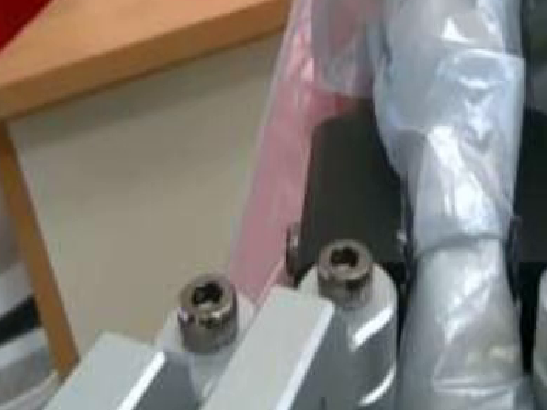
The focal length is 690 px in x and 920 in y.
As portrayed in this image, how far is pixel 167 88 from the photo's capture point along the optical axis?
0.355 m

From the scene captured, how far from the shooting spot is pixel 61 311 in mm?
395

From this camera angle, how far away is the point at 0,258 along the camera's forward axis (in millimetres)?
1079

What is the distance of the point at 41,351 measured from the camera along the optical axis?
3.553ft

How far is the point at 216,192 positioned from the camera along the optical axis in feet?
1.234

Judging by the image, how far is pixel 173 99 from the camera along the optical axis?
35.7 cm

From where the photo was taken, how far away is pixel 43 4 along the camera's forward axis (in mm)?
841
